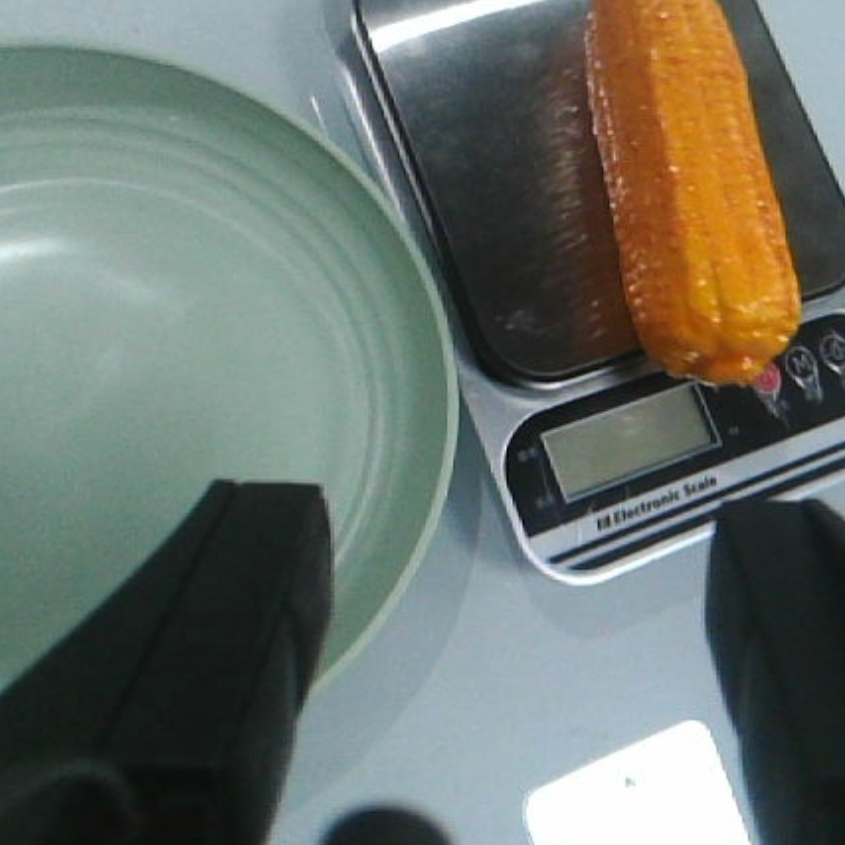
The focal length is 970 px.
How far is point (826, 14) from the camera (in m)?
0.39
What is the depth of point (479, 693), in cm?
27.5
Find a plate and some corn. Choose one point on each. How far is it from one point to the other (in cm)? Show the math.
Plate: pixel (163, 295), depth ≈ 27.5 cm
Corn: pixel (699, 224), depth ≈ 25.6 cm
Difference across the image ≈ 14.9 cm
Depth difference = 27.5 − 25.6 = 1.9 cm
Distance = √(difference across the image² + depth difference²) = √(14.9² + 1.9²) = 15.0 cm
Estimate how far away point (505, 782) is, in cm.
27.1
